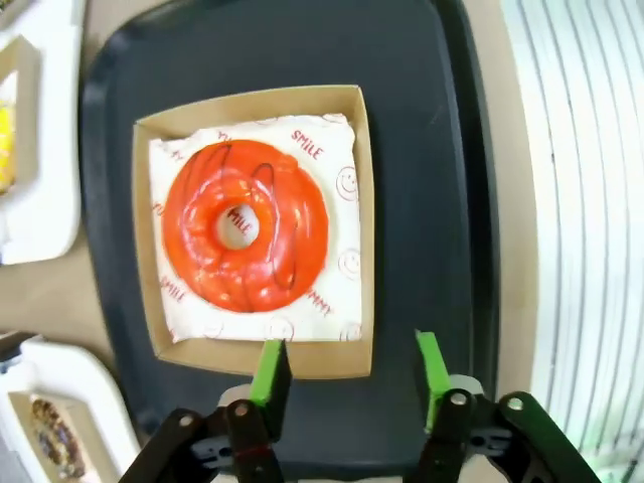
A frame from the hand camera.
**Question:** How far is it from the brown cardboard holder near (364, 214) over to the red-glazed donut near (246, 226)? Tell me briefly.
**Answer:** Around 2.6 in.

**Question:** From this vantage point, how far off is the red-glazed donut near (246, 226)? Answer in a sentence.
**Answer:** That's 7.8 in.

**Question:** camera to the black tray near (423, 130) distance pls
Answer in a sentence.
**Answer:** The depth is 7.5 in.

